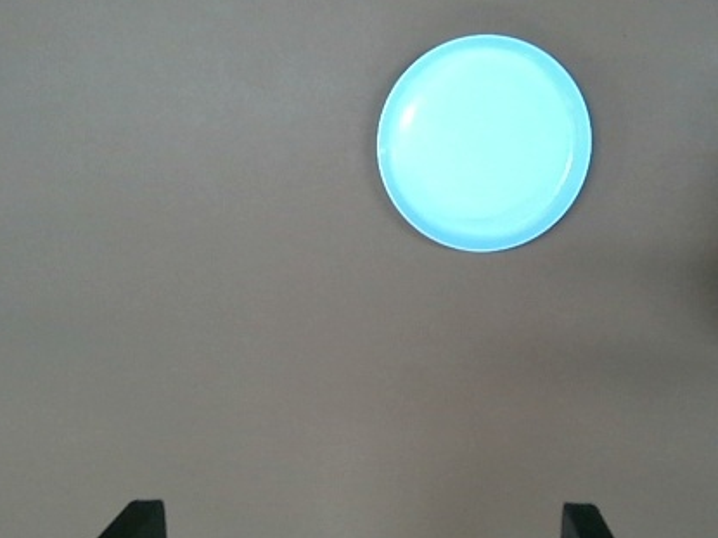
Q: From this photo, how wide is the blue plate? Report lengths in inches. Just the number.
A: 7.3
